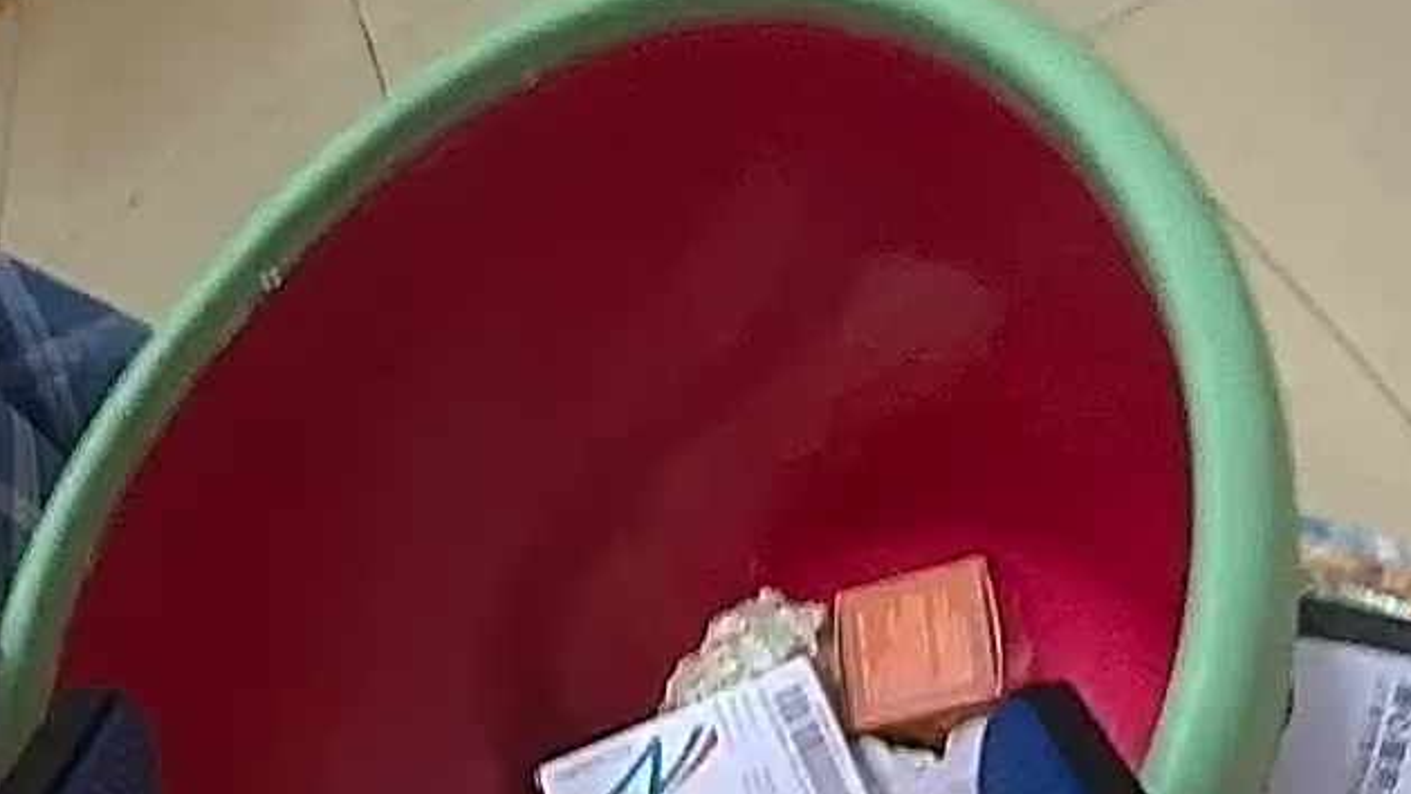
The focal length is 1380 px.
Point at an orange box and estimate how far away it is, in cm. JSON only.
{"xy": [923, 640], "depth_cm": 38.7}
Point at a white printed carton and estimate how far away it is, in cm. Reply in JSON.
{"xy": [709, 790], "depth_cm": 38.1}
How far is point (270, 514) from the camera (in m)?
0.33
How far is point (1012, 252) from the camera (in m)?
0.27
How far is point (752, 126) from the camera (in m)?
0.29
